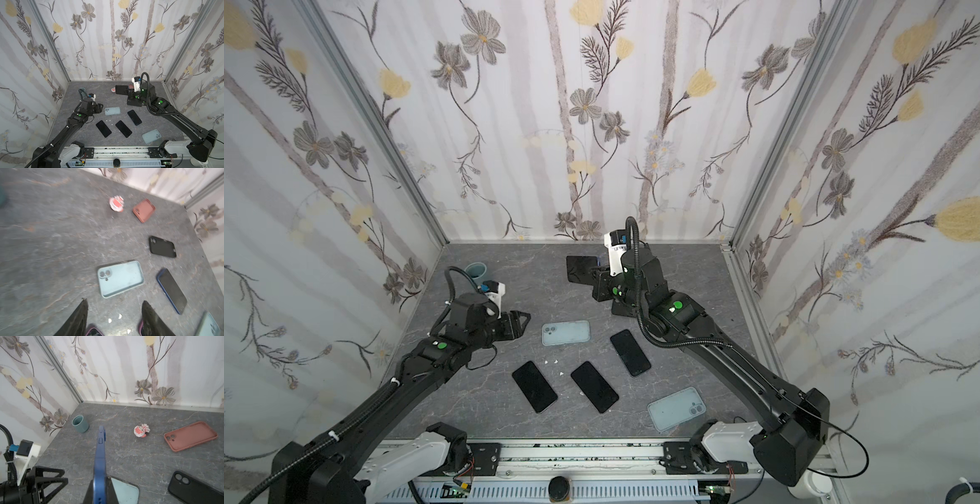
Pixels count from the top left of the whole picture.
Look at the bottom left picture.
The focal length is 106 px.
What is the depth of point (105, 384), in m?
0.637
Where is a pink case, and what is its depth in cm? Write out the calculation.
Pixel: (190, 438)
Edges: (187, 425), (194, 446)
Apparent size = √((194 − 187)² + (446 − 425)²) = 22 px
Actual size ≈ 8.1 cm
Depth = focal length × actual size ÷ apparent size = 106 × 8.1 ÷ 22 = 39.0 cm
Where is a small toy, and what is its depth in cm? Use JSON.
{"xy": [141, 430], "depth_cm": 44.5}
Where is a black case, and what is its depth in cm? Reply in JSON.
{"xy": [204, 496], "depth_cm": 29.1}
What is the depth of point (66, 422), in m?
0.762
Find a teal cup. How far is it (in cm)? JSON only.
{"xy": [80, 424], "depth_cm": 58.4}
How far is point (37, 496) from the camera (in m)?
0.236
